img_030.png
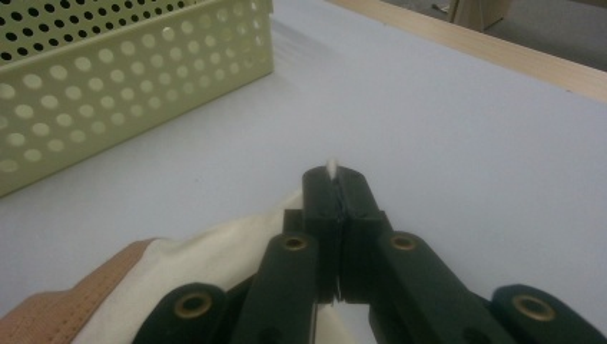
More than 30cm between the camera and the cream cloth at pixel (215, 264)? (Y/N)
N
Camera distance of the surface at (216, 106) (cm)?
about 27.9cm
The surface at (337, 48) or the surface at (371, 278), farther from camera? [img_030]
the surface at (337, 48)
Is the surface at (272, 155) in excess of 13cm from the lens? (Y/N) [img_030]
Y
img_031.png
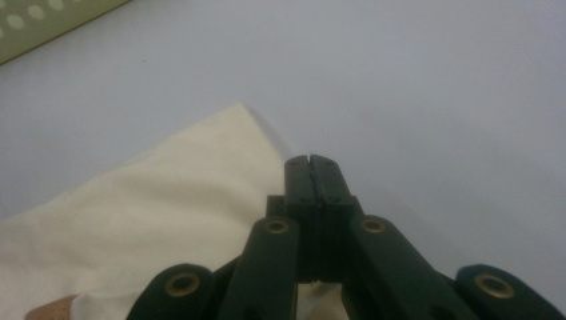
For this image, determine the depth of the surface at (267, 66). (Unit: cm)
about 19.3cm
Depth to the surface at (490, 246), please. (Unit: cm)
about 12.4cm
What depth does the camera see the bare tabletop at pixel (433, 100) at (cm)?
about 16.6cm
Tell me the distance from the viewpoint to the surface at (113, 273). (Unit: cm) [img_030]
about 17.4cm
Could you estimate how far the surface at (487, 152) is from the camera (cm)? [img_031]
about 14.7cm
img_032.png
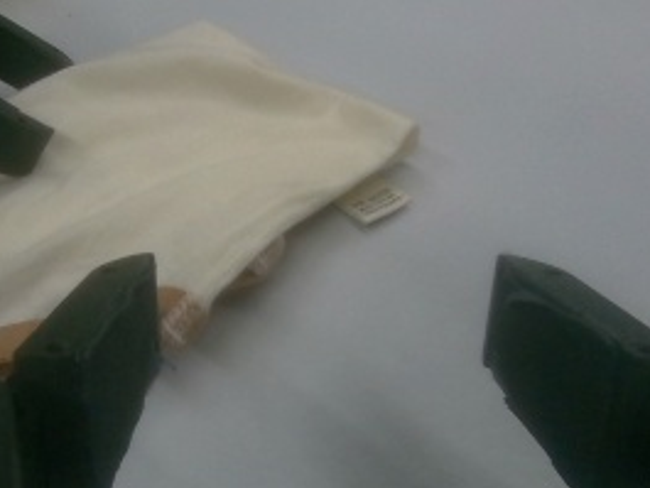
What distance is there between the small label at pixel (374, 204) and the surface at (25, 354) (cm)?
about 13.5cm
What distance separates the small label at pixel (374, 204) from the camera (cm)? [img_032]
about 18.4cm
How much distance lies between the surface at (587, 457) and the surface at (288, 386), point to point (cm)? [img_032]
about 8.3cm
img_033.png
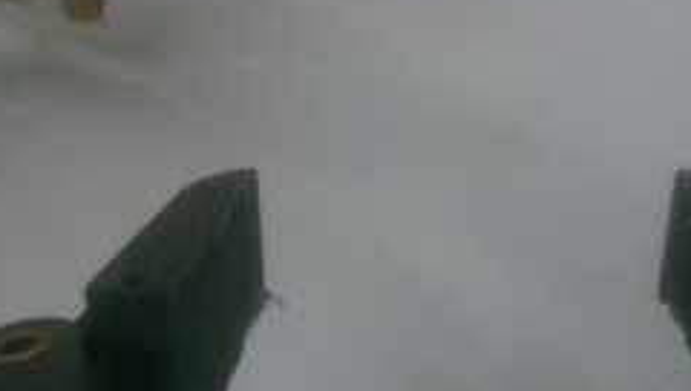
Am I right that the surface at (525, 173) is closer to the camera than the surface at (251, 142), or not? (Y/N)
Y
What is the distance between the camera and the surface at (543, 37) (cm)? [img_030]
about 168.7cm
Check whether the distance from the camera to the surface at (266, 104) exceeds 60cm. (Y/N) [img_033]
N
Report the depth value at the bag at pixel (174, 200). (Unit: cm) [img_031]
about 13.1cm
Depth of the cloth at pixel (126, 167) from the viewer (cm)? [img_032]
about 19.1cm
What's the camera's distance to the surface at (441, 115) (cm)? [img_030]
about 25.2cm
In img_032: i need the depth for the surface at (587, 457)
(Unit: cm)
about 7.6cm
